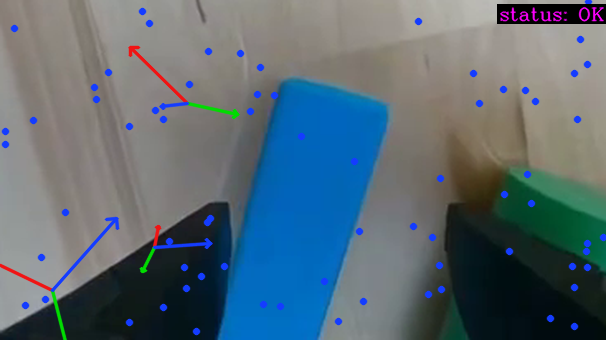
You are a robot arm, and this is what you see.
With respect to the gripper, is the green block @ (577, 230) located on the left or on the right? right
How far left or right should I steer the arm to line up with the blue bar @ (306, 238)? left: 0.008 m
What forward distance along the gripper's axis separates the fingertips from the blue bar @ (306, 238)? 0.008 m
